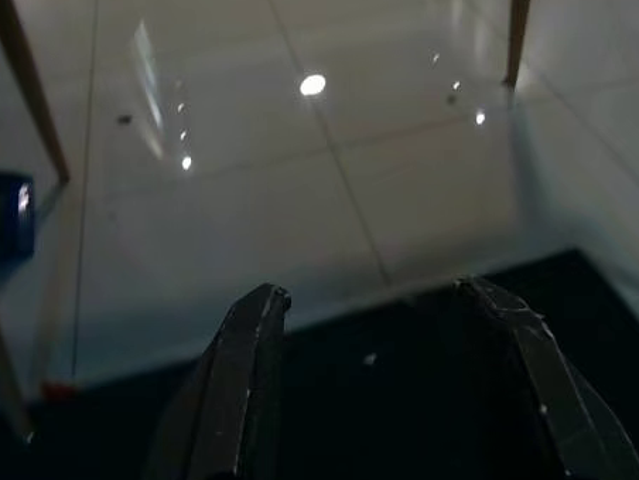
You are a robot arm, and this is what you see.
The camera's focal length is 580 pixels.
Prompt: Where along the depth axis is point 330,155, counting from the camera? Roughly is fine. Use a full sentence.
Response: In camera coordinates, point 330,155 has a depth of 51 in.

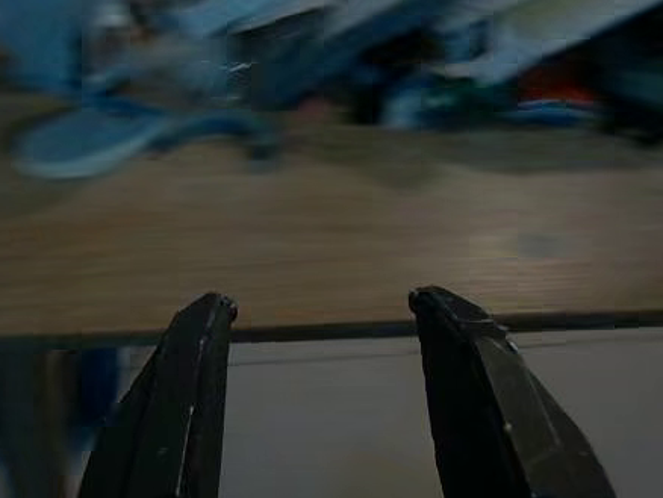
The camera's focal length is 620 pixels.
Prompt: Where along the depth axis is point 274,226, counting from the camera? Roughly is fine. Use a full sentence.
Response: In camera coordinates, point 274,226 has a depth of 12 in.

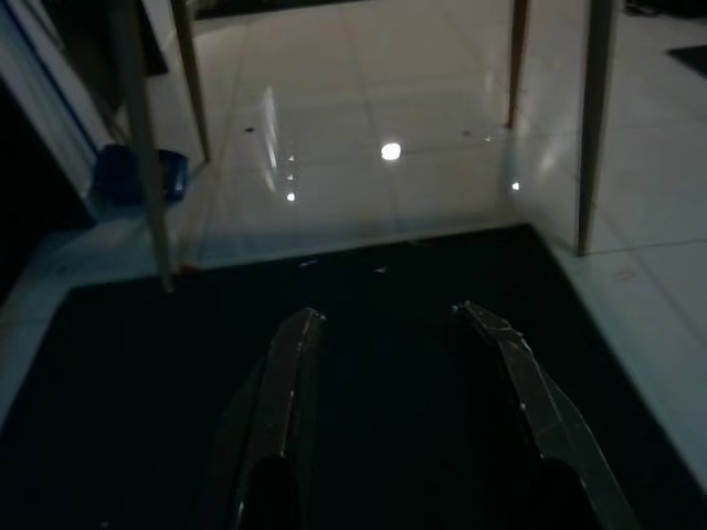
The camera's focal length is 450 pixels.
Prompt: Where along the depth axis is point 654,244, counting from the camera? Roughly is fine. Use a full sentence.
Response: In camera coordinates, point 654,244 has a depth of 46 in.

